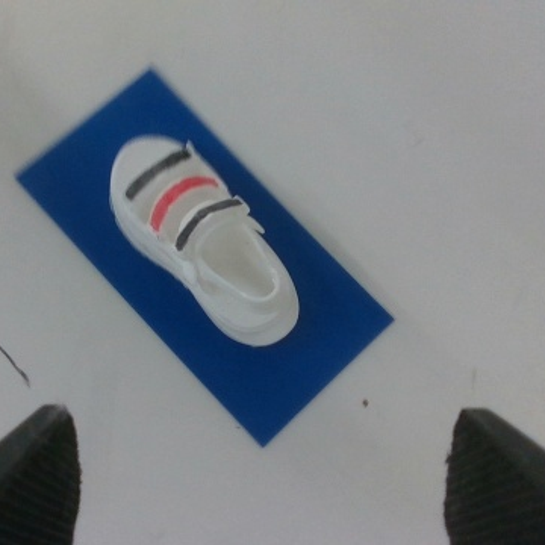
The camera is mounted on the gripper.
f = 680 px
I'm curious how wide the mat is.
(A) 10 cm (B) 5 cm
A
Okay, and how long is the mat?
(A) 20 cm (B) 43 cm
A
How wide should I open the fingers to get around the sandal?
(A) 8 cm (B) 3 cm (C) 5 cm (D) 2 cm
C
